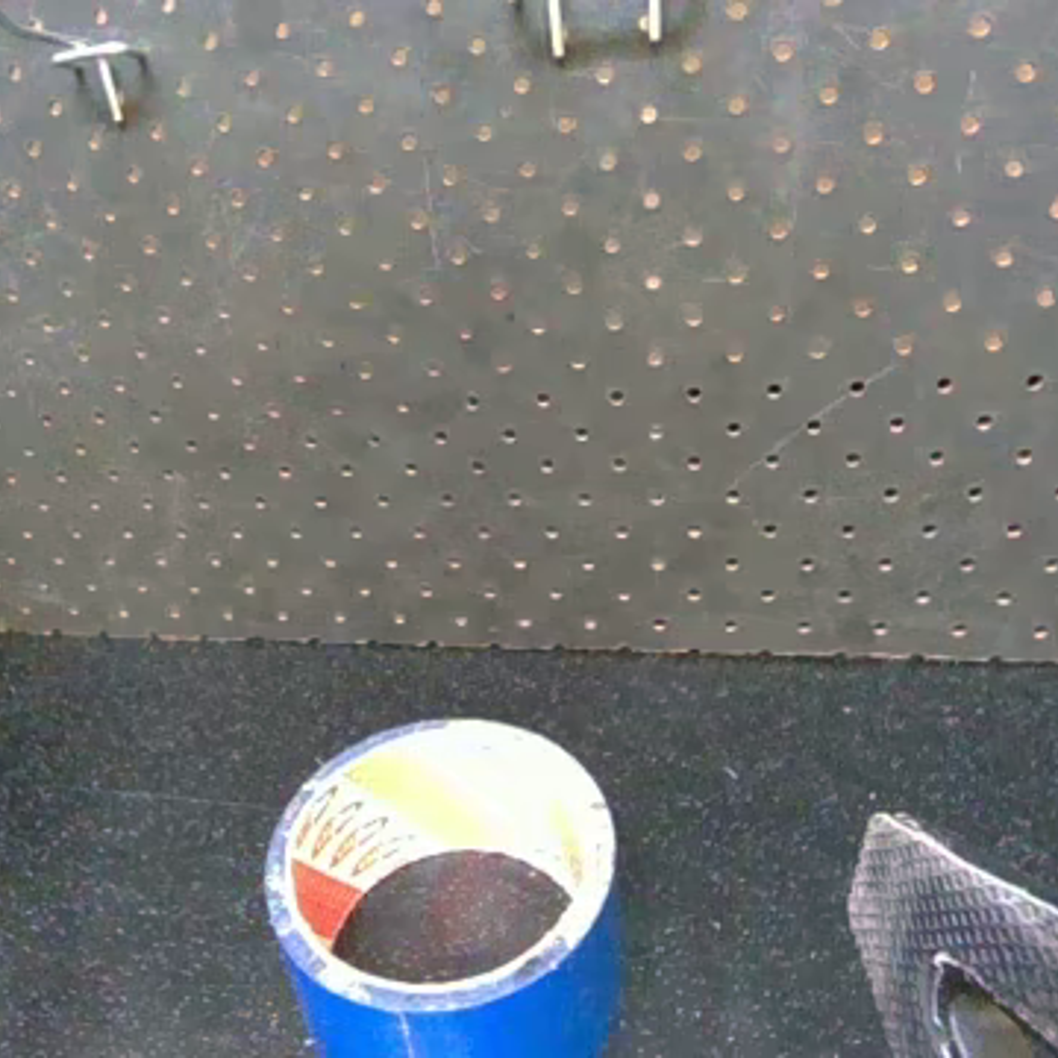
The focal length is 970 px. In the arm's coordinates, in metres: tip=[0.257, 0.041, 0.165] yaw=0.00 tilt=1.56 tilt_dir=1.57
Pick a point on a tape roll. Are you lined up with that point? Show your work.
Tape roll: at (448, 886)
Going straight down, the gripper lands: below the image
Offset right in the image: about -0.013 m
Offset up in the image: about 0.129 m
Image right, in the arm's axes = (cos(yaw), sin(yaw)) = (cos(0.00), sin(0.00)) = (1.000, 0.000)
Image up, in the arm's axes = (-sin(yaw), cos(yaw)) = (0.000, 1.000)
Move = offset right * image right + offset up * image up = -0.013 * (1.000, 0.000) + 0.129 * (0.000, 1.000) = (-0.013, 0.129) m
Target = tip + move = (0.257, 0.041) + (-0.013, 0.129) = (0.244, 0.170) m
Length of the move = sqrt((-0.013)^2 + 0.129^2) = 0.130 m
Lined up (within 0.02 m)? 0.130 >= 0.02, so no
